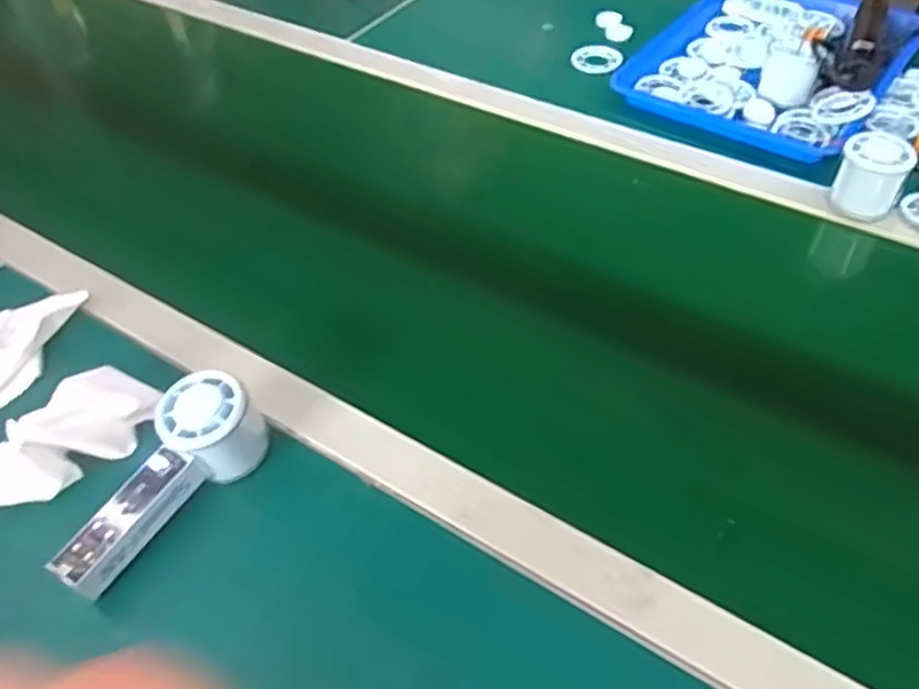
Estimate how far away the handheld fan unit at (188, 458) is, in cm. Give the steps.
Edges: (47, 565), (251, 399)
Real span ≈ 16.8 cm
Span in pixels = √((251 − 47)² + (565 − 399)²) = 263 px
Focal length ≈ 750 px
Distance = focal length × real span ÷ span in pixels = 750 × 16.8 ÷ 263 = 47.9 cm
